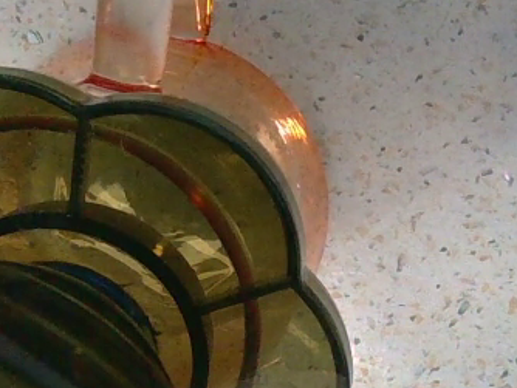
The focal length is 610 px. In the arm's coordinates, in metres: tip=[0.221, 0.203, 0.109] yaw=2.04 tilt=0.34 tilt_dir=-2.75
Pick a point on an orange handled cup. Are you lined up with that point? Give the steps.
Orange handled cup: pixel (276, 133)
Going straight down, the gripper lands at: (316, 328)
Offset right in the image ~ -0.009 m
Offset up in the image ~ 0.022 m
Image right, in the arm's axes = (cos(yaw), sin(yaw)) = (cos(2.04), sin(2.04)) = (-0.452, 0.892)
Image up, in the arm's axes = (-sin(yaw), cos(yaw)) = (-0.892, -0.452)
Move = offset right * image right + offset up * image up = -0.009 * (-0.452, 0.892) + 0.022 * (-0.892, -0.452) = (-0.016, -0.018) m
Target = tip + move = (0.221, 0.203) + (-0.016, -0.018) = (0.205, 0.185) m
Distance to move = sqrt((-0.016)**2 + (-0.018)**2) = 0.024 m
Lined up (within 0.02 m)? 0.024 >= 0.02, so no
